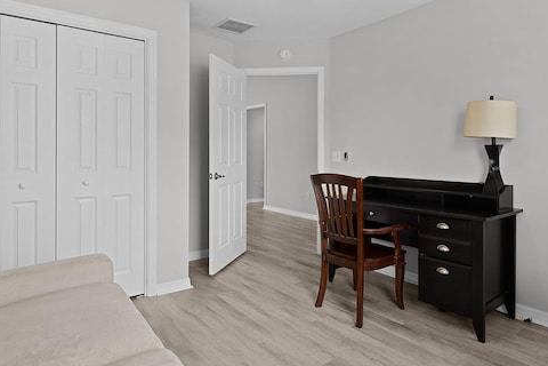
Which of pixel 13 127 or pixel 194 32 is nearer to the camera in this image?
pixel 13 127

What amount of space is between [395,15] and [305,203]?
12.3 ft

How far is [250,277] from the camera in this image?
3.60m

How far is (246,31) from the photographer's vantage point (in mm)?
4029

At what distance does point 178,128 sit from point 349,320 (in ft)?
6.74

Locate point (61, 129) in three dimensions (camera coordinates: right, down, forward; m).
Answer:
(-1.52, -0.38, 2.74)

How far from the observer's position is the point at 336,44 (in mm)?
4112

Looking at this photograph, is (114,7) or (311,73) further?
(311,73)

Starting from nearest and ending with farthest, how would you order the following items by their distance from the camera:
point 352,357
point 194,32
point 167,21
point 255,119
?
point 352,357 < point 167,21 < point 194,32 < point 255,119

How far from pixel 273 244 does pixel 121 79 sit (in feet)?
8.99

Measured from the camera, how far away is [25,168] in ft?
8.62

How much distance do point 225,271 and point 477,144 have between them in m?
2.55

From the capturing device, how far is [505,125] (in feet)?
8.08

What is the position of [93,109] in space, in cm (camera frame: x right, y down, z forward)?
(-136, -56, 286)

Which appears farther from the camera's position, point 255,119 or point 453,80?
point 255,119

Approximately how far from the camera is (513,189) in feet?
8.82

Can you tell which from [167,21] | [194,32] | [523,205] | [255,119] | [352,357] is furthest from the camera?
[255,119]

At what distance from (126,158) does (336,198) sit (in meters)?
1.69

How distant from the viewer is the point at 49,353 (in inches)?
52.7

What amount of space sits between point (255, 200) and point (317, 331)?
5.90 m

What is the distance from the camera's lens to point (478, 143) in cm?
289

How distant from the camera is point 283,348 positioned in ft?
7.60

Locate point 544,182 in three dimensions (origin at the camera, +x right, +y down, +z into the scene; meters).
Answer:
(1.86, 0.00, 2.52)
